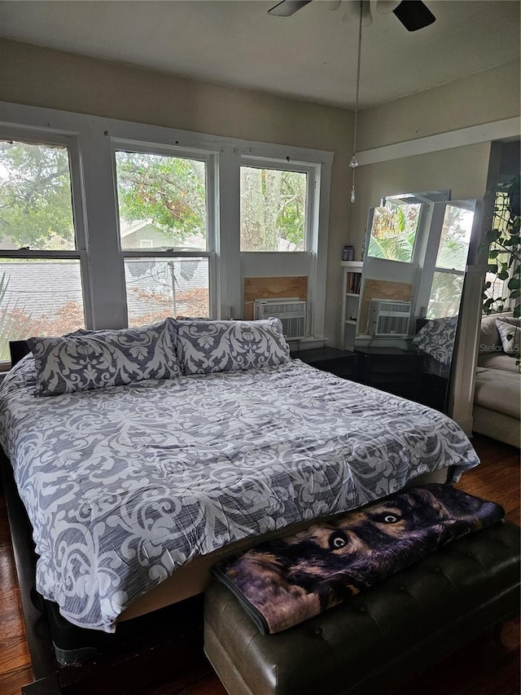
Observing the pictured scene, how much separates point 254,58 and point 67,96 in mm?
1167

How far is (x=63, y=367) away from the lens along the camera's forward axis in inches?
97.1

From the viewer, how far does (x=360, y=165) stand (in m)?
3.94

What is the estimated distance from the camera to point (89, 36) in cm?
249

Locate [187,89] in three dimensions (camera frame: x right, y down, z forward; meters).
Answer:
(-0.50, -1.78, 3.15)

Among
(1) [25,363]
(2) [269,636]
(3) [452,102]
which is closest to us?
(2) [269,636]

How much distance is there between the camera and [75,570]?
1325 millimetres

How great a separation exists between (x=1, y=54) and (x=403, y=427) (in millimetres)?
2945

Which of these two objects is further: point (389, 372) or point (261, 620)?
point (389, 372)

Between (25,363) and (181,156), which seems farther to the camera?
(181,156)

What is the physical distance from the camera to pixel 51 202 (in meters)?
2.90

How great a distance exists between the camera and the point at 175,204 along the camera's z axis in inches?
131

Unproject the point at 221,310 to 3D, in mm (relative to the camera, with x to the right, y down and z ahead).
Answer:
(-305, -295, 3600)

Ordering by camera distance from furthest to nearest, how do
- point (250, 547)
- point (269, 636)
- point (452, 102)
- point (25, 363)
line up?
point (452, 102), point (25, 363), point (250, 547), point (269, 636)

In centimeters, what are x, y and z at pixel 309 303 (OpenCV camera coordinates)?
(44, -39, 405)

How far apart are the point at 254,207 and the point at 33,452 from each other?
100 inches

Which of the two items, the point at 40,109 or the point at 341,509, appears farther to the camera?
the point at 40,109

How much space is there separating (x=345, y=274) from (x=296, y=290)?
504 mm

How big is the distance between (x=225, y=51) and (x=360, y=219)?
1.83 metres

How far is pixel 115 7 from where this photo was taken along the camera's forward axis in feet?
7.13

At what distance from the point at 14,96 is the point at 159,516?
2.59 metres

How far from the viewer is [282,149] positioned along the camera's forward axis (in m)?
3.59

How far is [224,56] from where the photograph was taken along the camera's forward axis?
8.97ft
